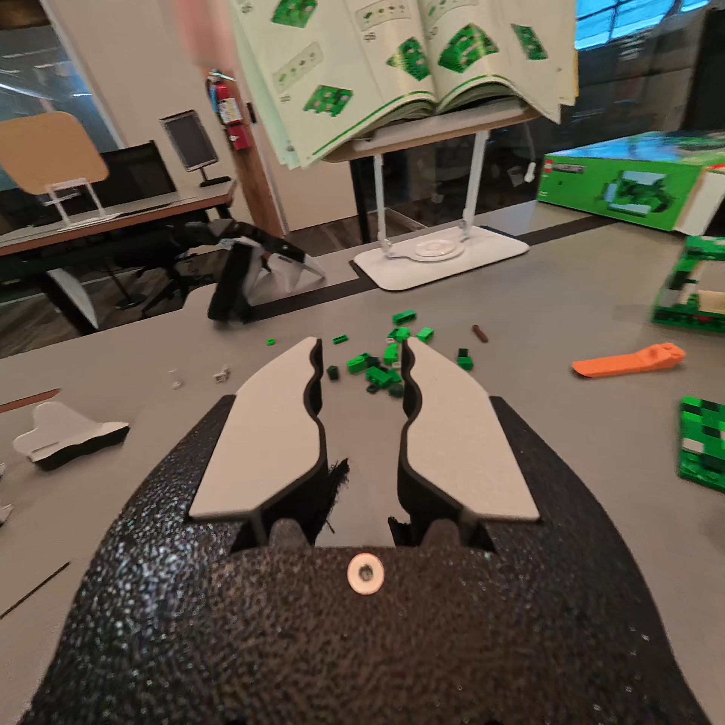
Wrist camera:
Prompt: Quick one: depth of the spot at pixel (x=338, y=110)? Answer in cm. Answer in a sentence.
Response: The camera sees the spot at pixel (x=338, y=110) at a depth of 29.5 cm.

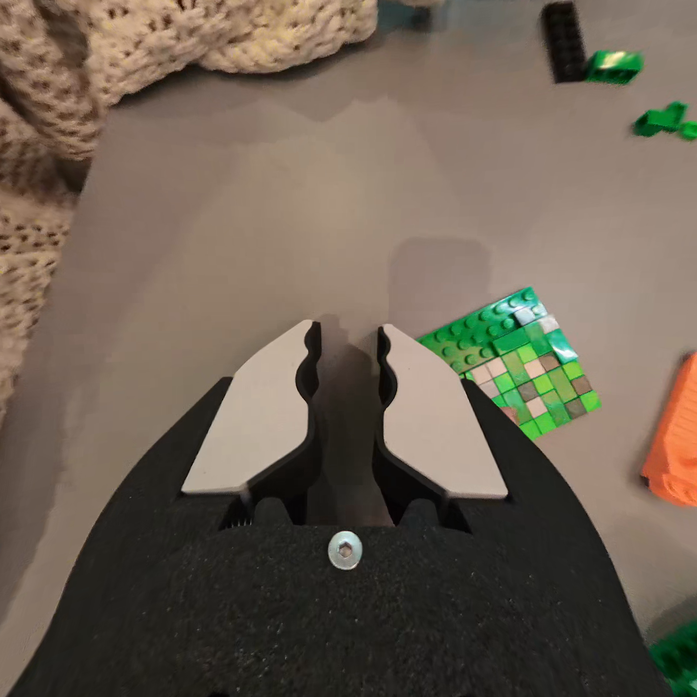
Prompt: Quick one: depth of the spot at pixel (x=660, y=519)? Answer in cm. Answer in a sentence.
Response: The camera sees the spot at pixel (x=660, y=519) at a depth of 13.4 cm.

